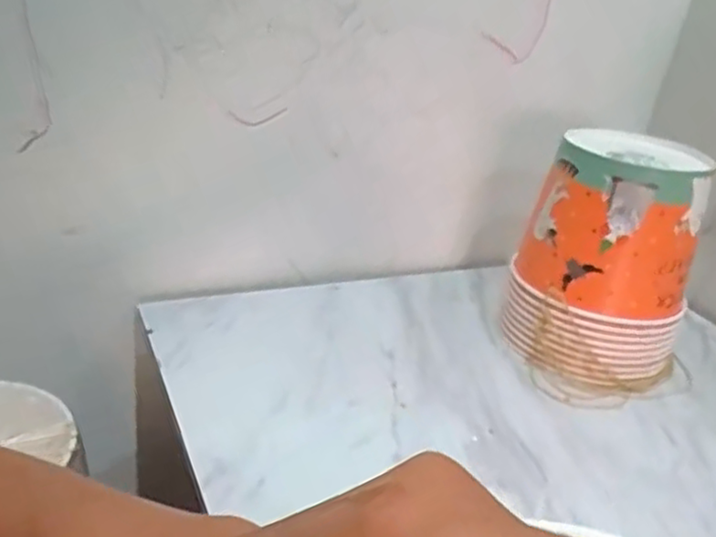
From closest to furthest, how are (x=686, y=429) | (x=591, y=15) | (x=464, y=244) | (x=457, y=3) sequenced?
(x=686, y=429), (x=457, y=3), (x=591, y=15), (x=464, y=244)

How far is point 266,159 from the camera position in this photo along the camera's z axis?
0.653 meters

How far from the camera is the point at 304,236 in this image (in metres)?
0.714

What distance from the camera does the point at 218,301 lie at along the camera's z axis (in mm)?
665

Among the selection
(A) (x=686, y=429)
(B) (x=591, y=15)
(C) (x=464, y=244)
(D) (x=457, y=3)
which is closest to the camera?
(A) (x=686, y=429)

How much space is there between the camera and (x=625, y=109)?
85.5 cm

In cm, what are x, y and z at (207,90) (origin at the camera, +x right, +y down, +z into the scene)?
(-13.2, -15.6, 58.6)

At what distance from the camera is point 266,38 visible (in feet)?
1.917

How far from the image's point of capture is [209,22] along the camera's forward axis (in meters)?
0.548

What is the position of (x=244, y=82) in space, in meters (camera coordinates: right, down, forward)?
(-0.102, -0.166, 0.600)

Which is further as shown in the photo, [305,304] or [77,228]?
[305,304]

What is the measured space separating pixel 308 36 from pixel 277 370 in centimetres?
30.6

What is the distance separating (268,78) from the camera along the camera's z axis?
608 millimetres

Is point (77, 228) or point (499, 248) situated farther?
point (499, 248)

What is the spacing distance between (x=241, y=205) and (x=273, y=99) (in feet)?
0.370

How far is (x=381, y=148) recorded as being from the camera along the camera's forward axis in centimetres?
68.7

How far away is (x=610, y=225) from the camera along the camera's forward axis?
0.570 m

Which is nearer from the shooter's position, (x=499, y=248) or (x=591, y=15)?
(x=591, y=15)

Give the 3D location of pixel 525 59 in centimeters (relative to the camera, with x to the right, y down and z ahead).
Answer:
(17.6, -21.9, 71.5)

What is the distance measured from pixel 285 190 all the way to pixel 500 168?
0.253 m

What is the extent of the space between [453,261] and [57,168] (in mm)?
450

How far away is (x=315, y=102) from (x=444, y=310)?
0.250 meters

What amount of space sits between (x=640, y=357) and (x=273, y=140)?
392mm
